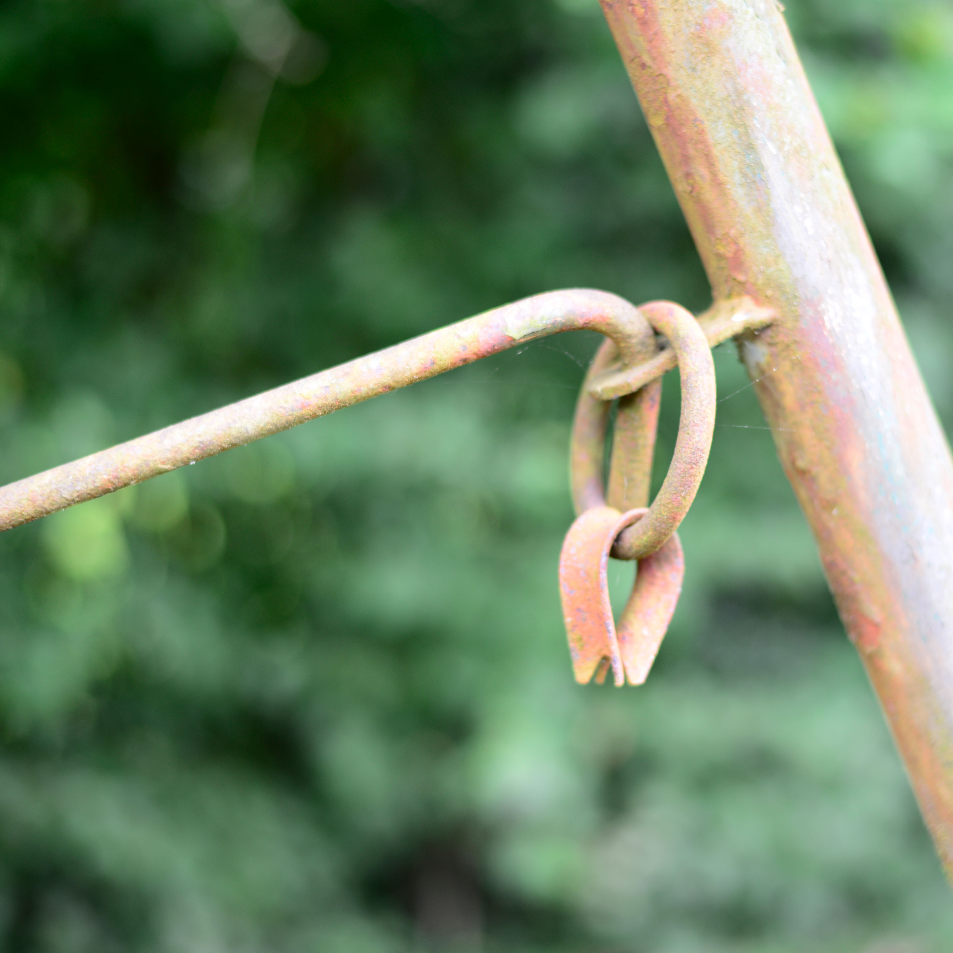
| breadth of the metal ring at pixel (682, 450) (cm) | 3 |
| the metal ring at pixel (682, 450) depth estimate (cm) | 27 |
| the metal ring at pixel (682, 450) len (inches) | 2 |
